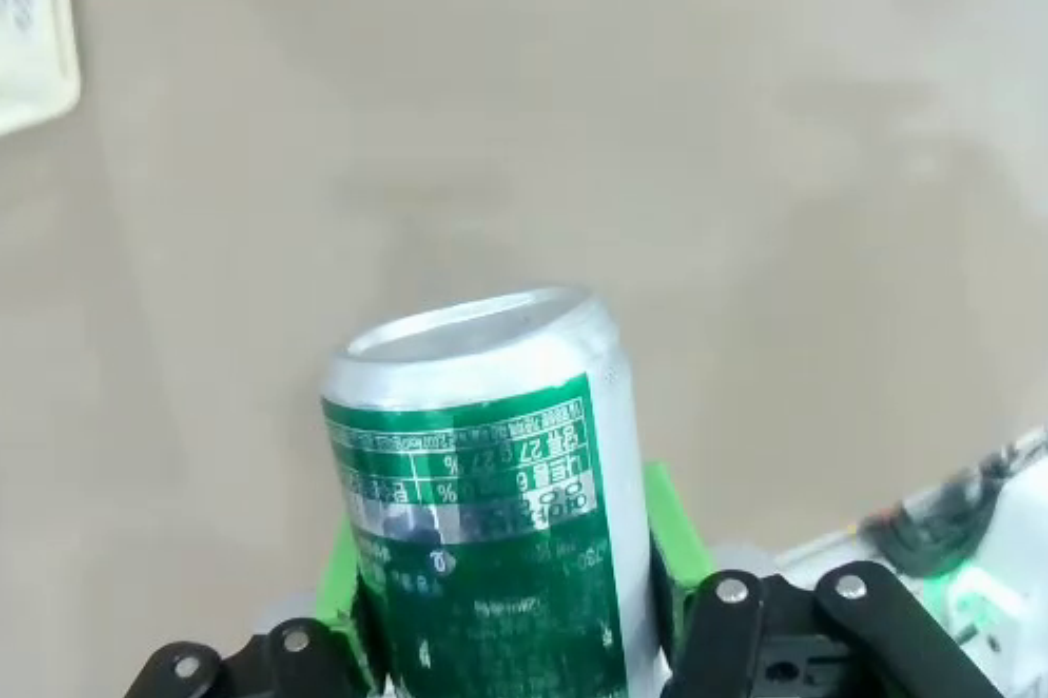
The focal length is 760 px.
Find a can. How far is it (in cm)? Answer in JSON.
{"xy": [477, 416], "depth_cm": 10.5}
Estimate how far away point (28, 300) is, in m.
0.330
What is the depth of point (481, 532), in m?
0.105
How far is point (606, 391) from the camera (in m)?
0.110
